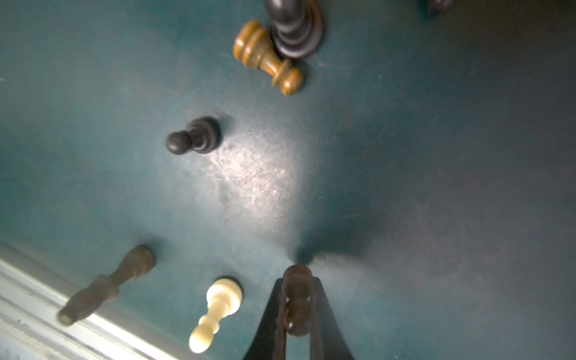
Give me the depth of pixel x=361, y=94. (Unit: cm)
8.9 cm.
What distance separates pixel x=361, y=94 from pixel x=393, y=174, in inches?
1.5 in.
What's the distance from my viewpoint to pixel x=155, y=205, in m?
0.124 m.
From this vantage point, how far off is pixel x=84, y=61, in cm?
10.6 cm.
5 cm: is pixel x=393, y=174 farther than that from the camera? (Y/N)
Y.
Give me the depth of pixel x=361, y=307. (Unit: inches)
4.7 in.
